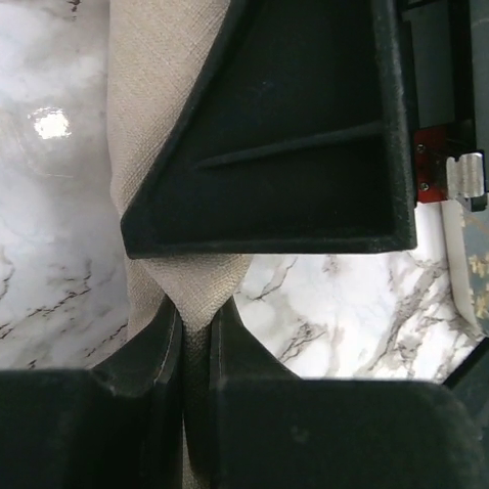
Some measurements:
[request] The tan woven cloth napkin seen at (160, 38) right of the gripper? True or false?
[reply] False
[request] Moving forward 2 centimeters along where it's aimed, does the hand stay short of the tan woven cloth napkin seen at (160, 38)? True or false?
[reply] True
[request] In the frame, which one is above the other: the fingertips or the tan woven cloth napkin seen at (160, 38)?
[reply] The tan woven cloth napkin seen at (160, 38)
